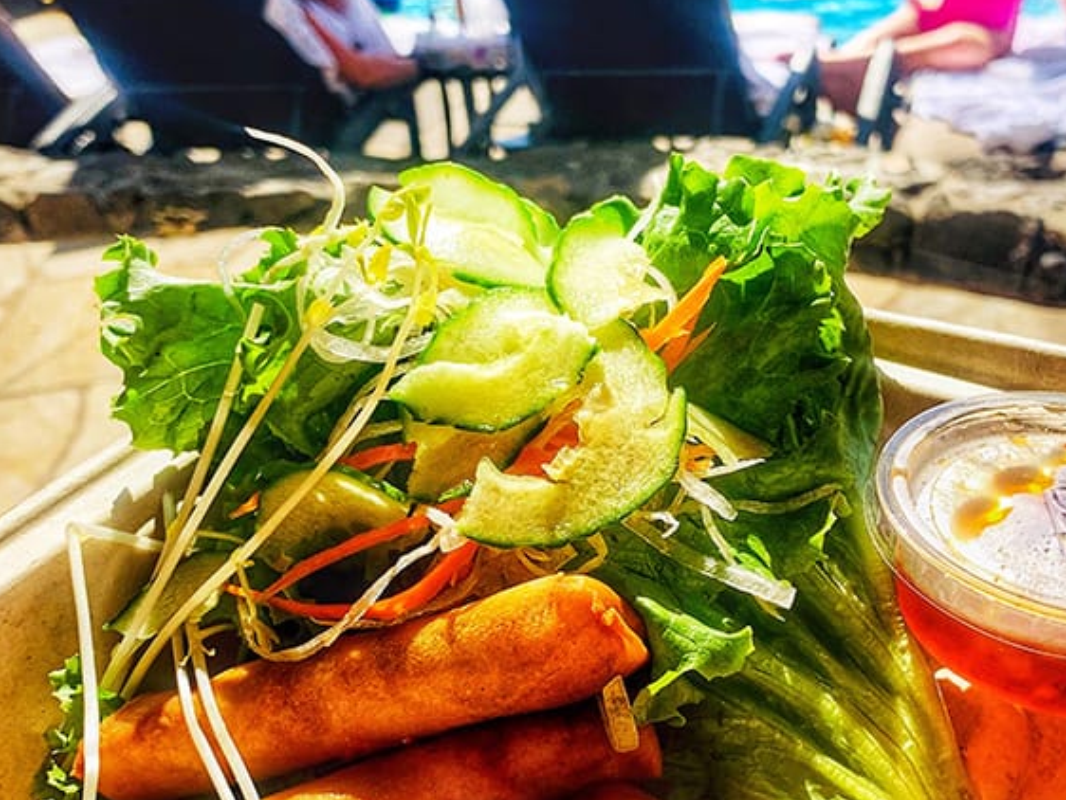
Could you estimate how far the sliced cucumber at (598, 457) is from the camera? 237 millimetres
